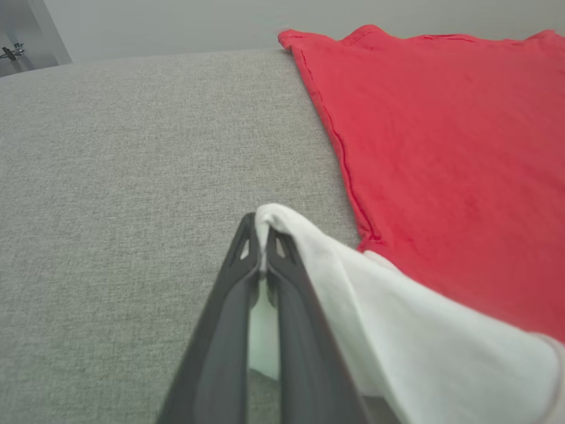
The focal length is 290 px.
[INFO] the spot at (x=160, y=19) camera range: 45.5 cm.
[INFO] the spot at (x=24, y=65) depth estimate: 97.7 cm.
[INFO] Euclidean distance the spot at (x=24, y=65) to the spot at (x=160, y=19): 99.5 cm.
[INFO] the spot at (x=29, y=246) camera depth: 13.7 cm.
[INFO] d(the spot at (x=29, y=246), the spot at (x=43, y=129)): 11.2 cm.
[INFO] more distant: the spot at (x=233, y=176) or the spot at (x=442, y=255): The spot at (x=233, y=176).
